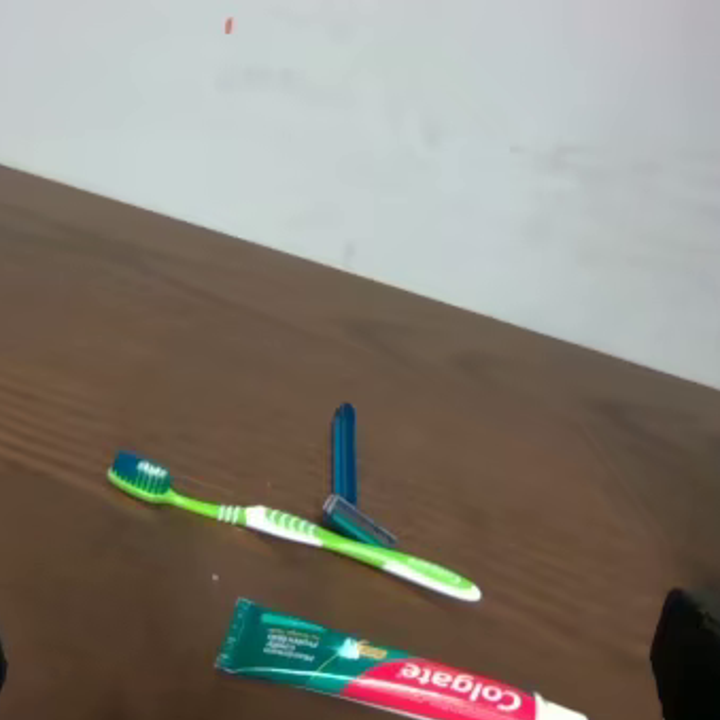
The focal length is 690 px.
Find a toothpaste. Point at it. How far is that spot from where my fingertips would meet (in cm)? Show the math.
Where the fingertips would meet: at (303, 628), depth ≈ 9.5 cm
Toothpaste: at (279, 648), depth ≈ 26.8 cm
Ahead = object depth − fingertip depth = 26.8 − 9.5 = 17.3 cm
Right of the fingertips ≈ -1.1 cm
Down from the fingertips ≈ 6.9 cm
Straight-line distance = √(ahead² + right² + down²) = √(17.3² + (-1.1)² + 6.9²) = 18.7 cm
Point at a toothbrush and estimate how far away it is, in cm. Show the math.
Location: (139, 476)
Edges: (112, 467), (475, 600)
Apparent size = √((475 − 112)² + (600 − 467)²) = 387 px
True size ≈ 18.4 cm
Distance from the camera = focal length × true size / apparent size = 690 × 18.4 / 387 = 32.8 cm
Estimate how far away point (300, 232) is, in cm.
60.9
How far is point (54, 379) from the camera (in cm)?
39.1
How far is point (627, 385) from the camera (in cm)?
56.9
